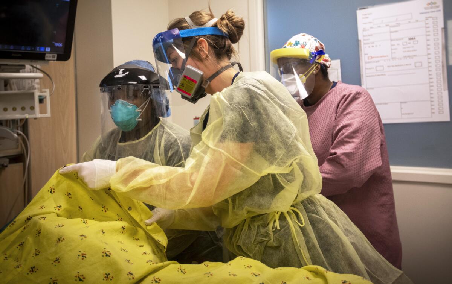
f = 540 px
(1) Width of the clear face shield at <178, 59> please. Use metres. Tell me briefly.
Solution: Around 0.28 m across.
(2) Edge to edge, how wide is the white latex glove at <93, 172>? Use metres. Tell me briefly.
Solution: Somewhere near 0.10 m.
(3) the teal surgical mask at <126, 114>, width
Use metres. Tell me briefly.
Solution: Probably around 0.13 m.
(4) When you look at this photo, can you tell me which of the two, the teal surgical mask at <126, 114> or the colorful surgical cap, is positioned farther away from the camera that took it? Tell me briefly.
Solution: My answer is the colorful surgical cap.
